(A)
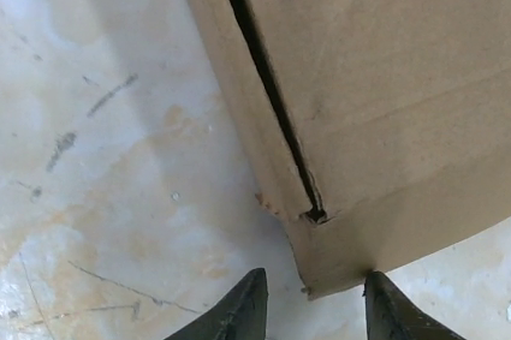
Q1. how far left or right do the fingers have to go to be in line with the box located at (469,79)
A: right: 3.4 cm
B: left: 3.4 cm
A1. A

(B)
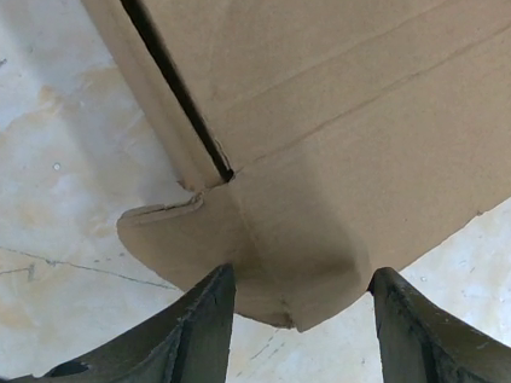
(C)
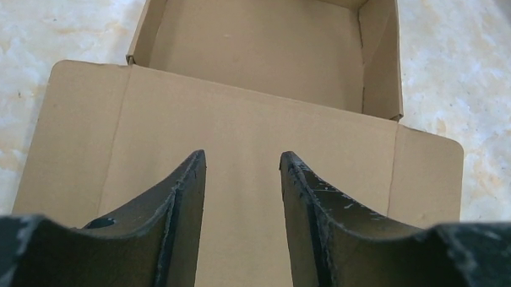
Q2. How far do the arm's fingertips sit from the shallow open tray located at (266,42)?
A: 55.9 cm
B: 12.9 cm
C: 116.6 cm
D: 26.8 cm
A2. D

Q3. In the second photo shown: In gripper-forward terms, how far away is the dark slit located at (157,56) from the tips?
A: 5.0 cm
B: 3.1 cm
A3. B

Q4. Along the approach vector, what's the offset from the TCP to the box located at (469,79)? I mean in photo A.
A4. 1.4 cm.

